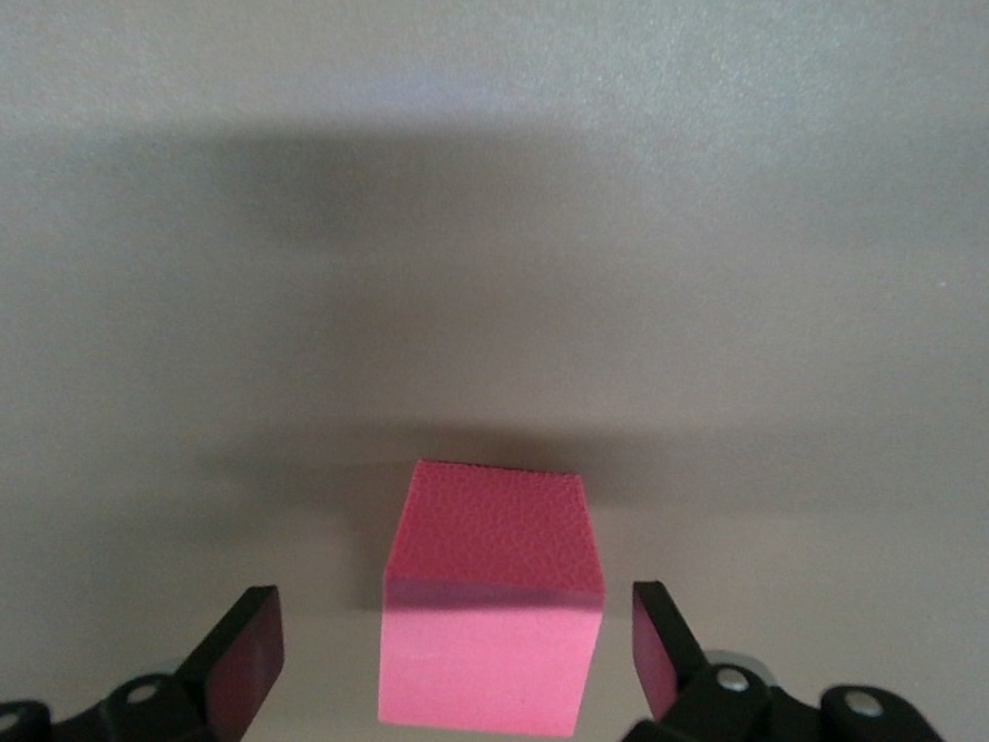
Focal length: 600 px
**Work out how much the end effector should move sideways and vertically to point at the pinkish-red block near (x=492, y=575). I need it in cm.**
right by 0.9; up by 0.6

